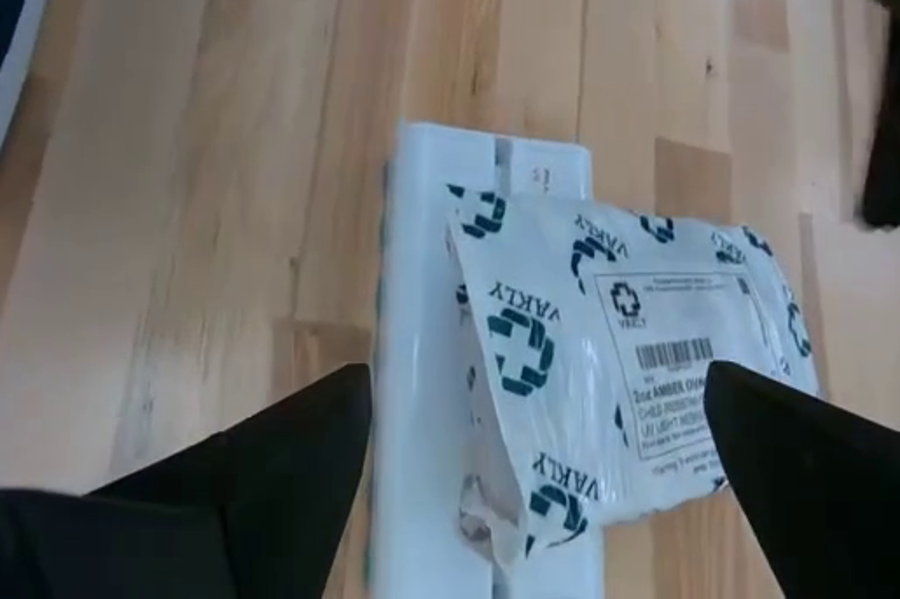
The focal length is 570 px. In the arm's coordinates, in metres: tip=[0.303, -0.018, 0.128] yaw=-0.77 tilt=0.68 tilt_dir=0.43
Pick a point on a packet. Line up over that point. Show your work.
Packet: pixel (630, 372)
Where the gripper would land: (476, 410)
Gap right in the picture ≈ 0.050 m
Gap up in the picture ≈ 0.013 m
Picture right, in the arm's axes = (cos(yaw), sin(yaw)) = (cos(-0.77), sin(-0.77)) = (0.718, -0.696)
Picture up, in the arm's axes = (-sin(yaw), cos(yaw)) = (0.696, 0.718)
Move = gap right · picture right + gap up · picture up = 0.050 · (0.718, -0.696) + 0.013 · (0.696, 0.718) = (0.045, -0.025) m
Target = tip + move = (0.303, -0.018) + (0.045, -0.025) = (0.348, -0.043) m
Length of the move = √(0.045² + (-0.025)²) = 0.051 m
Lined up before the move (within 0.02 m)? 0.051 ≥ 0.02, so no
